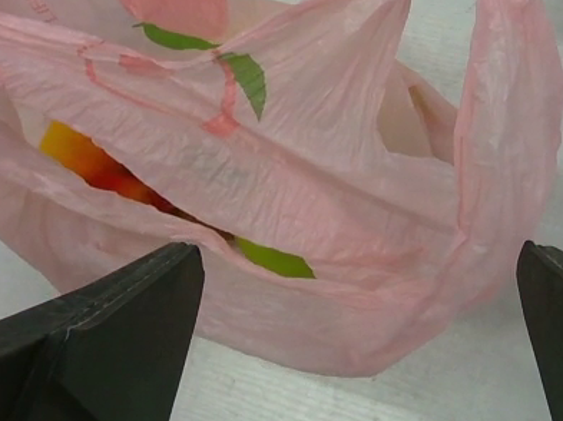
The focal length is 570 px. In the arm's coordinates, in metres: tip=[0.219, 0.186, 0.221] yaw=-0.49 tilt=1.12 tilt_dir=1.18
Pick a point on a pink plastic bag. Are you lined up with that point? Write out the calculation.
Pink plastic bag: pixel (323, 153)
Spot straight below the gripper: (391, 271)
Offset right in the image ≈ -0.025 m
Offset up in the image ≈ 0.045 m
Image right, in the arm's axes = (cos(yaw), sin(yaw)) = (cos(-0.49), sin(-0.49)) = (0.882, -0.471)
Image up, in the arm's axes = (-sin(yaw), cos(yaw)) = (0.471, 0.882)
Move = offset right · image right + offset up · image up = -0.025 · (0.882, -0.471) + 0.045 · (0.471, 0.882) = (-0.001, 0.051) m
Goal = tip + move = (0.219, 0.186) + (-0.001, 0.051) = (0.218, 0.237) m
Distance to move = √((-0.001)² + 0.051²) = 0.051 m
Lined up (within 0.02 m)? 0.051 ≥ 0.02, so no
